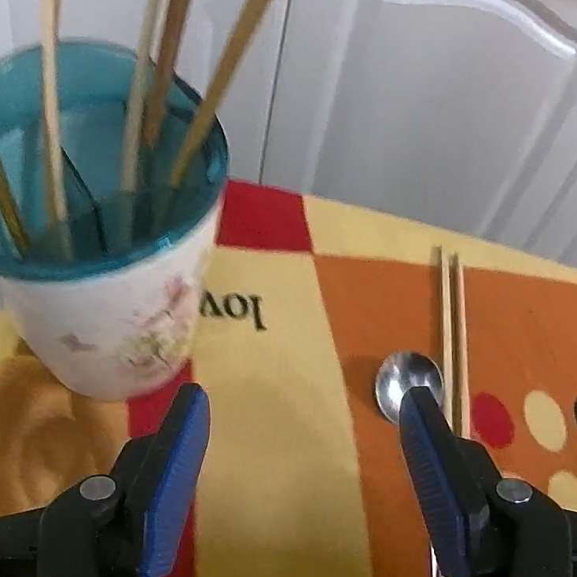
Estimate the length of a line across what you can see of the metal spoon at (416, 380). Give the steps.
True size ≈ 3.8 cm
Opposite edges: (375, 395), (440, 372)
Size in pixels = sqrt((440 - 375)^2 + (395 - 372)^2) = 69 px
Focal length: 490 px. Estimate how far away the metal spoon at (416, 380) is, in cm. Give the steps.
Depth = focal length * true size / size in pixels = 490 * 3.8 / 69 = 27.0 cm
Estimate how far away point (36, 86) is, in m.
0.186
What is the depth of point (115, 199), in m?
0.186
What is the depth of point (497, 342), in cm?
29.9
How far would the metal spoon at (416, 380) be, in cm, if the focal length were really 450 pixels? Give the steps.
Depth = focal length * true size / size in pixels = 450 * 3.8 / 69 = 24.8 cm
